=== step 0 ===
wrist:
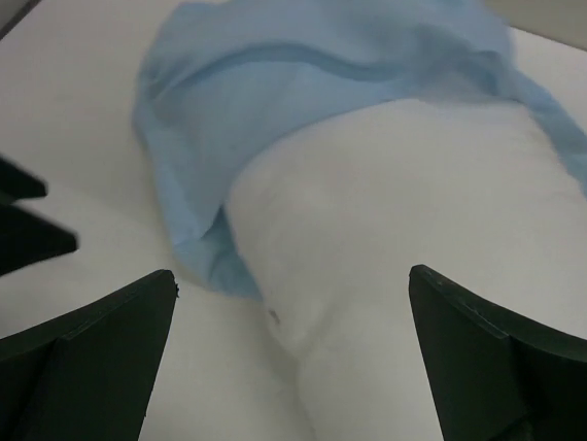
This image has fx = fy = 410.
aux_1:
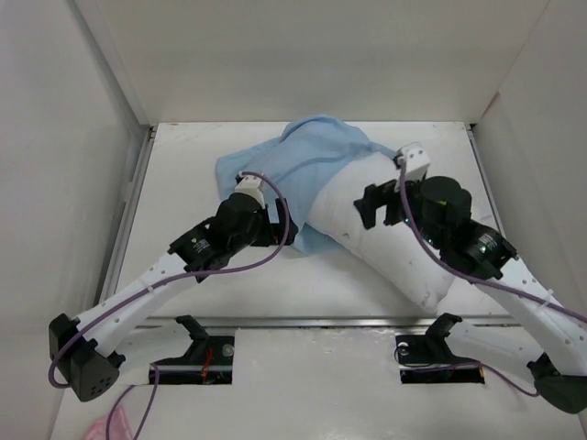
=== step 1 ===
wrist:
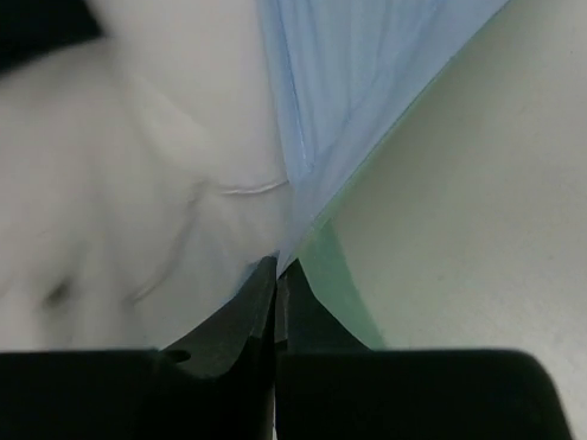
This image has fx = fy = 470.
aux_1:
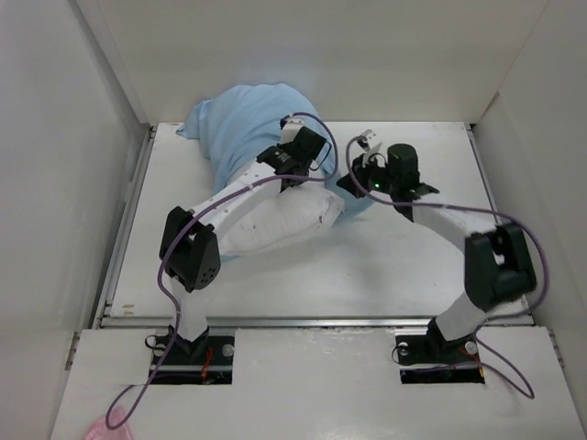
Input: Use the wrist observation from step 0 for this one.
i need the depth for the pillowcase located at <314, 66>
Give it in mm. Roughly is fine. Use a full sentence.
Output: The range from the camera to the pillowcase located at <314, 66> is 458 mm.
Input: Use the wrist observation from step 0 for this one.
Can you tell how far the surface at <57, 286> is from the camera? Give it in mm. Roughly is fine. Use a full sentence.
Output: Looking through the camera, the surface at <57, 286> is about 477 mm away.
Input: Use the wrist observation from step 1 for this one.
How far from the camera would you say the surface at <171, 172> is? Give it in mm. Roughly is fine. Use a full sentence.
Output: In camera coordinates, the surface at <171, 172> has a depth of 321 mm.
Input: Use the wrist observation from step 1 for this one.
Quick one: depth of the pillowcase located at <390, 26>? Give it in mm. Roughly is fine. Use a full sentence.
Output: The depth of the pillowcase located at <390, 26> is 296 mm.
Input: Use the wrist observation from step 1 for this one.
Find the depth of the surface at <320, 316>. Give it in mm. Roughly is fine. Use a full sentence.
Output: The surface at <320, 316> lies at roughly 95 mm from the camera.
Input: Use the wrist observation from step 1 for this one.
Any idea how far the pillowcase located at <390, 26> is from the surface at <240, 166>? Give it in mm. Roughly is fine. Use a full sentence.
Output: From the pillowcase located at <390, 26> to the surface at <240, 166> it is 132 mm.
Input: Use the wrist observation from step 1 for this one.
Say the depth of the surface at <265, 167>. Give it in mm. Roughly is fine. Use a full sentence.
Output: The distance from the camera to the surface at <265, 167> comes out to 307 mm.
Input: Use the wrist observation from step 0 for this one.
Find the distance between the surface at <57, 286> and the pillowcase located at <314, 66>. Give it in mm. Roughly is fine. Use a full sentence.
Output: The segment joining the surface at <57, 286> and the pillowcase located at <314, 66> has a length of 389 mm.
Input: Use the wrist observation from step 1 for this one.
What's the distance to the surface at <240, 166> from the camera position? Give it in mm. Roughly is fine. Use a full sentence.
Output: The camera sees the surface at <240, 166> at a depth of 311 mm.
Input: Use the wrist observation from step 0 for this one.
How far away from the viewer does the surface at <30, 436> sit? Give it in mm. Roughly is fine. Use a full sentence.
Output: The distance from the camera to the surface at <30, 436> is 73 mm.
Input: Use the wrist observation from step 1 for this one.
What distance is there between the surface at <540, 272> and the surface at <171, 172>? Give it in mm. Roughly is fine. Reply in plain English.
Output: Straight-line distance, the surface at <540, 272> to the surface at <171, 172>: 238 mm.
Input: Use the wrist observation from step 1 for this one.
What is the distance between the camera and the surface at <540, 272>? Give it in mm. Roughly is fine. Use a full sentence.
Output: The camera sees the surface at <540, 272> at a depth of 260 mm.
